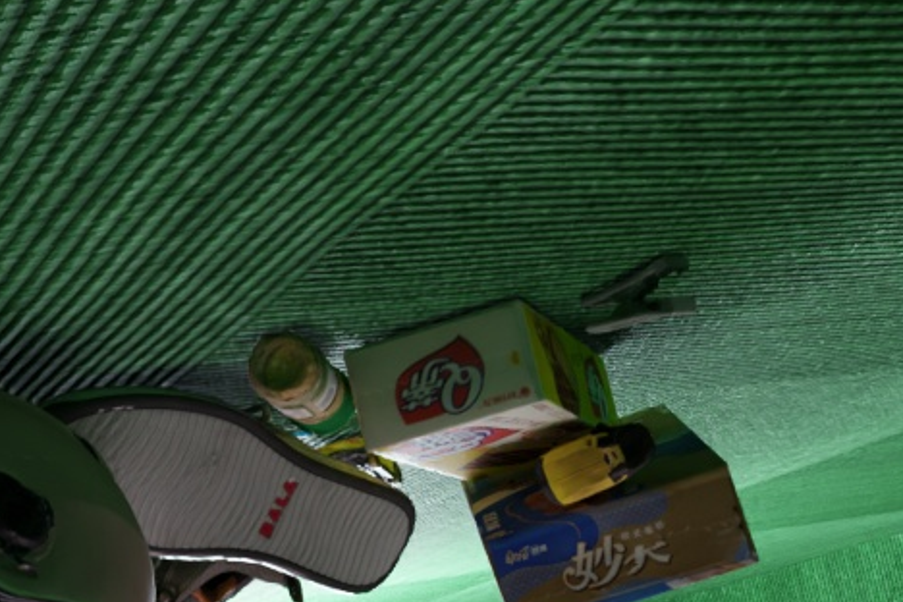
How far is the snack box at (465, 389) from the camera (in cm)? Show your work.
Edges: (361, 433), (599, 354)
Real size parallel to the image plane ≈ 15.3 cm
Size in pixels = √((599 - 361)² + (433 - 354)²) = 251 px
Focal length ≈ 1770 px
Depth = focal length × real size / size in pixels = 1770 × 15.3 / 251 = 107.9 cm
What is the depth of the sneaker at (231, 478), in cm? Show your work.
Edges: (71, 431), (404, 493)
Real size parallel to the image plane ≈ 20.3 cm
Size in pixels = √((404 - 71)² + (493 - 431)²) = 339 px
Depth = focal length × real size / size in pixels = 1770 × 20.3 / 339 = 106.0 cm
